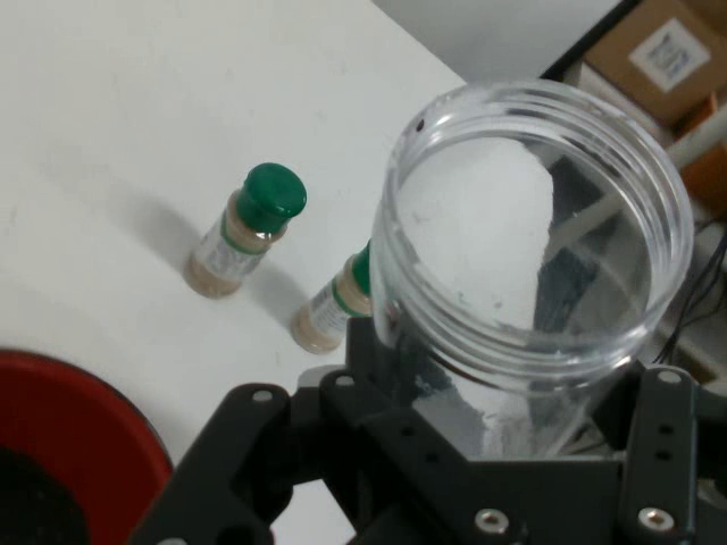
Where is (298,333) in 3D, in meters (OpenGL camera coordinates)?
(-0.045, -0.041, -0.460)

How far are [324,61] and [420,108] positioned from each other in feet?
0.366

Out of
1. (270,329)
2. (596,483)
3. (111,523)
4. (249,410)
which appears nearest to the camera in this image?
(596,483)

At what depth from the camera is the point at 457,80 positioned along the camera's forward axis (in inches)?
30.01

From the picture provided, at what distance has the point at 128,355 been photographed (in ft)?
1.295

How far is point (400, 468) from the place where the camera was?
0.345 ft

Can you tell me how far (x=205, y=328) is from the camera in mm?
431

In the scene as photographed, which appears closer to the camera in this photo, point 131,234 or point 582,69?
point 131,234

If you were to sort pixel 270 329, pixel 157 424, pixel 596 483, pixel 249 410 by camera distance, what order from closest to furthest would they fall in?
1. pixel 596 483
2. pixel 249 410
3. pixel 157 424
4. pixel 270 329

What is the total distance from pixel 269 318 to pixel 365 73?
1.028 ft

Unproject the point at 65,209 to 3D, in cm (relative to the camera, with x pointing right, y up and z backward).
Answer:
(-18.1, 3.8, -41.9)

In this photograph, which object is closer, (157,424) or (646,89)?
(157,424)

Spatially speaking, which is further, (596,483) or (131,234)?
(131,234)

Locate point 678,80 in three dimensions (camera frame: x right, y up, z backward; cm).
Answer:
(53.7, 32.9, -118.5)

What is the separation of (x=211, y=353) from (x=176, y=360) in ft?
0.076

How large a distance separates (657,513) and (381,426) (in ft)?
0.144

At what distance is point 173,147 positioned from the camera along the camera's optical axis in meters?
0.489

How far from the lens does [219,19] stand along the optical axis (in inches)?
23.15

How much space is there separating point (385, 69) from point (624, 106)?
68.0 cm

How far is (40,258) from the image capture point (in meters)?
0.395

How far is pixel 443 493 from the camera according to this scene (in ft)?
0.323

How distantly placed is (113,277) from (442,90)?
44.2cm

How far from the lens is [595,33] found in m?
0.862
